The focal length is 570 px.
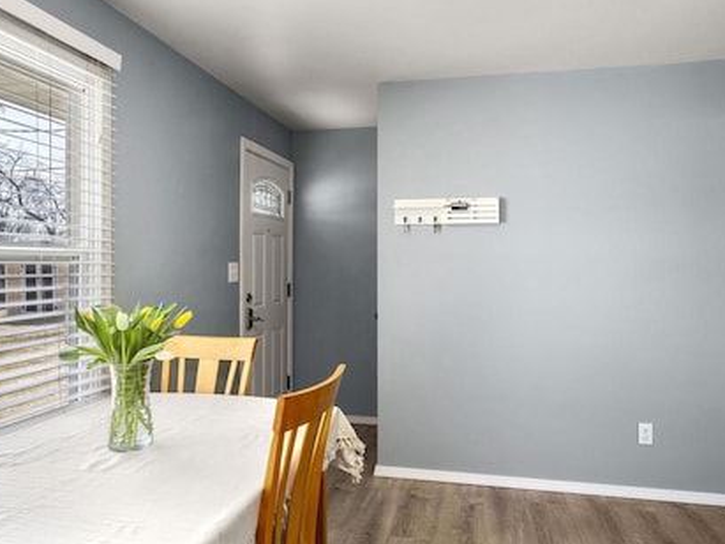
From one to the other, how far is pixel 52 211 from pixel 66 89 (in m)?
0.49

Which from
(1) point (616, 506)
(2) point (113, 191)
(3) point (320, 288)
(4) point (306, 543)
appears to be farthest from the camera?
(3) point (320, 288)

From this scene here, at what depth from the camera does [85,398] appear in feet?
7.70

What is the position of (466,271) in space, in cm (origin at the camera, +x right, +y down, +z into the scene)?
(63, -1, 344)

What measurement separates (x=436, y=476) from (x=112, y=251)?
7.40 ft

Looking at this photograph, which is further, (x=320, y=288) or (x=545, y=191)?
(x=320, y=288)

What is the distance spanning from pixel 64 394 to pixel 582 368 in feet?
8.70

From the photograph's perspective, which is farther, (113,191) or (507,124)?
(507,124)

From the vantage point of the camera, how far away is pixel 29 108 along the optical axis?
2.09 meters

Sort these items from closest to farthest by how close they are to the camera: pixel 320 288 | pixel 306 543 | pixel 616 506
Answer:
pixel 306 543 < pixel 616 506 < pixel 320 288

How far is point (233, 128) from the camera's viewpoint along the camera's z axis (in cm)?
374

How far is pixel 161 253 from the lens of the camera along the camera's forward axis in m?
2.90

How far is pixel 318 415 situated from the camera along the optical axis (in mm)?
1462

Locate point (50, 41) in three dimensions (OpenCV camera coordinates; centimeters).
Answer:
(-117, -87, 215)

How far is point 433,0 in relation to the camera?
8.08ft

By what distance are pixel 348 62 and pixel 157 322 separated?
2.14m

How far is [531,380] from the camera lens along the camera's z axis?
3337 millimetres

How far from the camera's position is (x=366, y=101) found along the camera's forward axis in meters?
3.99

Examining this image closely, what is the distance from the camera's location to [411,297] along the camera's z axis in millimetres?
3528

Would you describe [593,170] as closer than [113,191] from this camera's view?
No

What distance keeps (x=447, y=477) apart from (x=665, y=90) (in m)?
2.57

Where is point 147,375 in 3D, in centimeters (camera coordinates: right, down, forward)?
(-62, 30, 166)

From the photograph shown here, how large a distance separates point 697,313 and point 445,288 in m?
1.40
